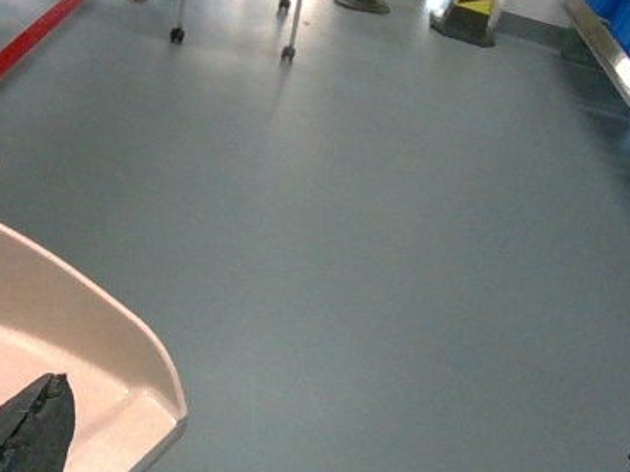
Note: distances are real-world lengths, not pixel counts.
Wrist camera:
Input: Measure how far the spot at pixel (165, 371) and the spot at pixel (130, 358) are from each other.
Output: 16 millimetres.
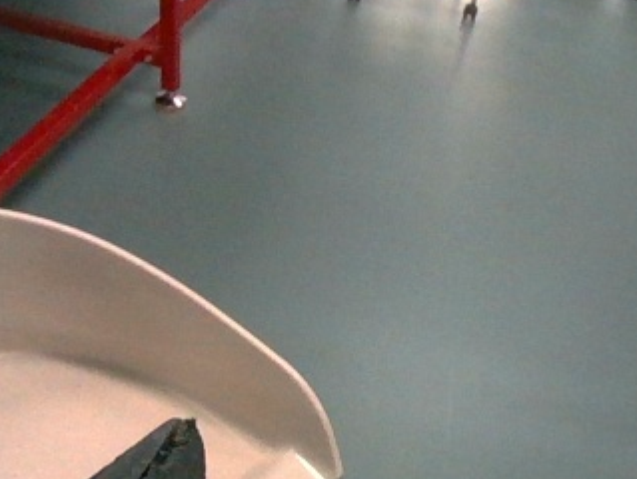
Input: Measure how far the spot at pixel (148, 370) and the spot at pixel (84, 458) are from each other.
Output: 36 millimetres.
